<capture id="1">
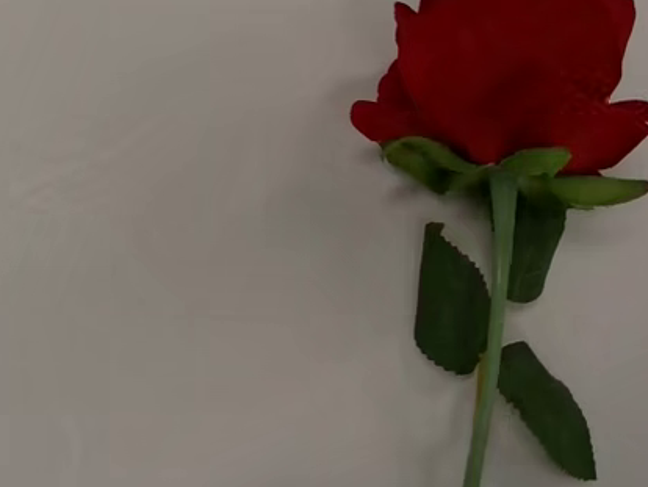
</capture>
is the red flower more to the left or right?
right
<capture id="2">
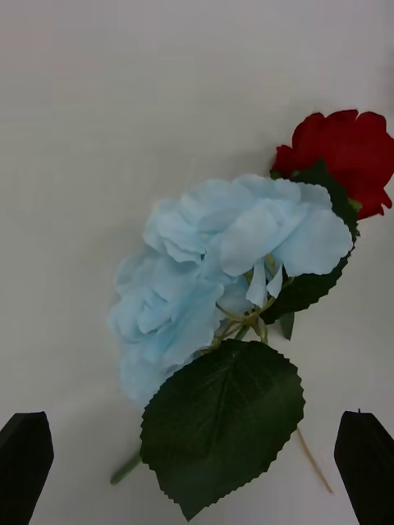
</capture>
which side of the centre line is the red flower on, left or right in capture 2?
right
